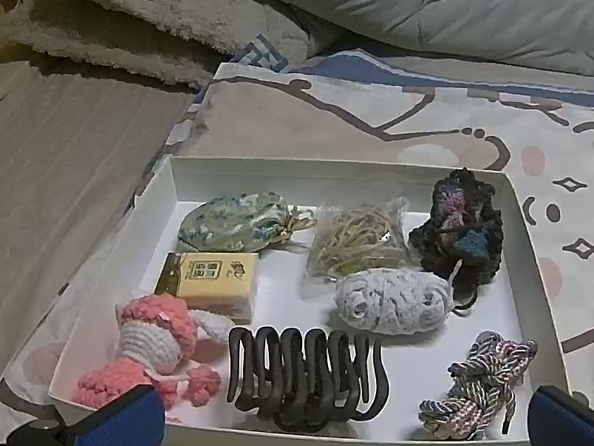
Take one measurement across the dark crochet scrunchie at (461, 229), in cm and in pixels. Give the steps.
Actual size ≈ 6.5 cm
Edge pixels: (427, 220), (500, 259)
Size in pixels = √((500 - 427)² + (259 - 220)²) = 83 px
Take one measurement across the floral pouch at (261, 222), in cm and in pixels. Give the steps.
Actual size ≈ 11.1 cm
Edge pixels: (181, 222), (313, 222)
Size in pixels = 313 - 181 = 132 px
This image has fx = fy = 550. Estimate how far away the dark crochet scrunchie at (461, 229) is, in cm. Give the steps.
Depth = focal length × actual size / size in pixels = 550 × 6.5 / 83 = 43.1 cm
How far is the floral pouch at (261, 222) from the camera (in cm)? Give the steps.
Depth = focal length × actual size / size in pixels = 550 × 11.1 / 132 = 46.2 cm
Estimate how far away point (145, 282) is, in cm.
43.3
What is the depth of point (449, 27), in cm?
75.7
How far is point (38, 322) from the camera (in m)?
0.410
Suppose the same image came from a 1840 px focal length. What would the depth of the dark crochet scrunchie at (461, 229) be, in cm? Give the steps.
Depth = focal length × actual size / size in pixels = 1840 × 6.5 / 83 = 144.1 cm
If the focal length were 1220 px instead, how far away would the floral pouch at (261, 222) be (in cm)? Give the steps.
Depth = focal length × actual size / size in pixels = 1220 × 11.1 / 132 = 102.6 cm
